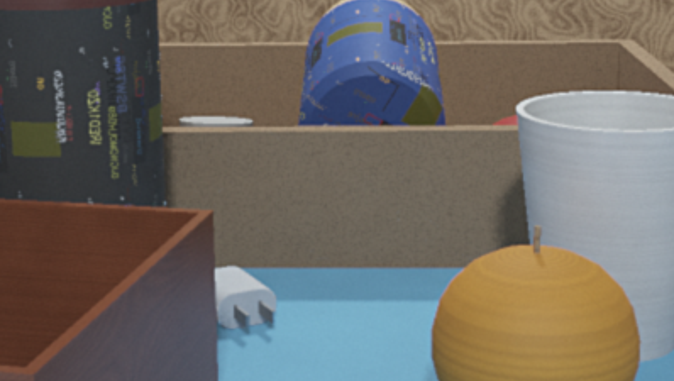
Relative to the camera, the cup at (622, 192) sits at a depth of 22.9 inches.
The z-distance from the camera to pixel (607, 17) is 52.0 inches.
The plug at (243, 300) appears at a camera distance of 25.6 inches.
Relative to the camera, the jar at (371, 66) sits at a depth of 30.1 inches.
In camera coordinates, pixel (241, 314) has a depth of 25.3 inches.
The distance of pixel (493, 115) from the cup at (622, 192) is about 17.1 inches.
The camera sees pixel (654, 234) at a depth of 23.2 inches.
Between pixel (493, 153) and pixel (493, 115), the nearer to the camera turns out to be pixel (493, 153).
